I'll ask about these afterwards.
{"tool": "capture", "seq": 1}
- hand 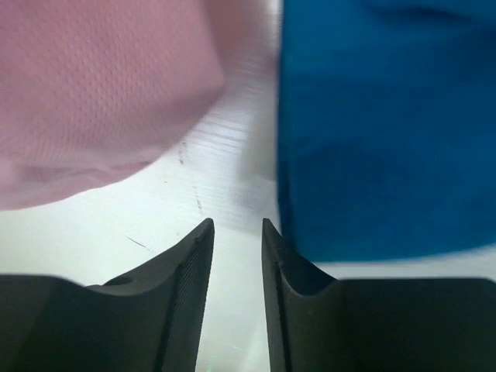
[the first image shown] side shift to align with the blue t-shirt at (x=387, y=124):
Right 6 cm
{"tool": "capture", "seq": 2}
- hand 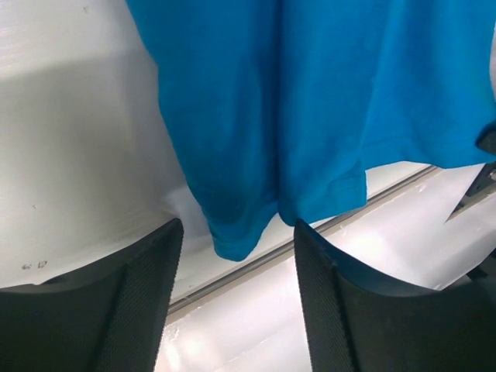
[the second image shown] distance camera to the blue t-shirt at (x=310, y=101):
11 cm
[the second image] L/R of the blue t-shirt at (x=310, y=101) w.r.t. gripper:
Right
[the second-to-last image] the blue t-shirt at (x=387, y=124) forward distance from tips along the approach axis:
2 cm
